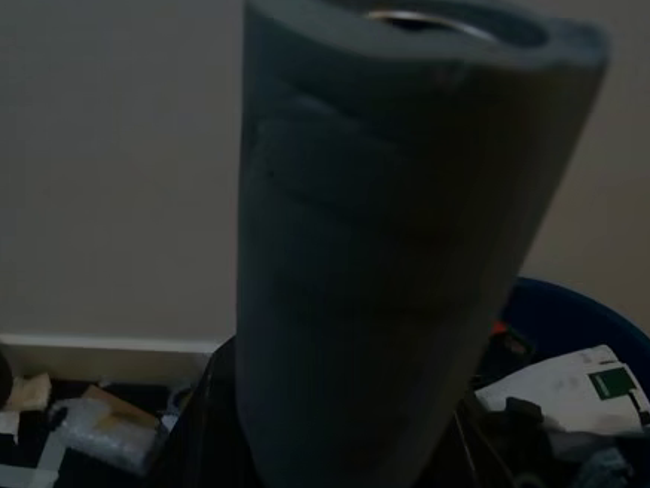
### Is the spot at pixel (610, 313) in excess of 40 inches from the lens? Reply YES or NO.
NO

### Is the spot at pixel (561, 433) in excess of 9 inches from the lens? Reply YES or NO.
YES

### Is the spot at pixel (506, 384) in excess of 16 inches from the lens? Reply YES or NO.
YES

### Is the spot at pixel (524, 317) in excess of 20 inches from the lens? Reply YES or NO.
YES

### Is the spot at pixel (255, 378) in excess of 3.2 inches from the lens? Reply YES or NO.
NO

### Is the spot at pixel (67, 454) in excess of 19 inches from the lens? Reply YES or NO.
YES

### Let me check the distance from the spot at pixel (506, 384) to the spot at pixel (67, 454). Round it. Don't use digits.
twenty-two inches

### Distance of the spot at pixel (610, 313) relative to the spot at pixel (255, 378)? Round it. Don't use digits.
twenty-six inches

